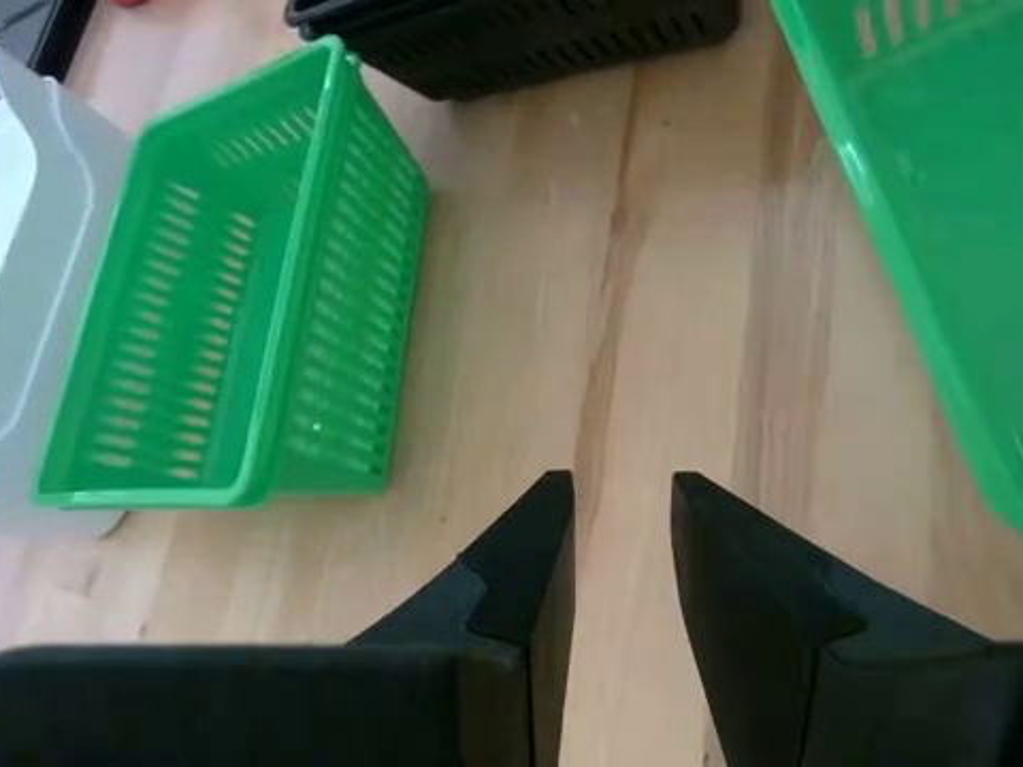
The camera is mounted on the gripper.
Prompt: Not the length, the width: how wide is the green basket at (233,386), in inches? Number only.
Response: 4.7

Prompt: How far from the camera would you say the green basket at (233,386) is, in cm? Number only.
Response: 29.1

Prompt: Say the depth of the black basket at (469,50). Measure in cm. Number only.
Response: 24.1

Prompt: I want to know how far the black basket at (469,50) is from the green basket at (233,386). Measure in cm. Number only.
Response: 16.6

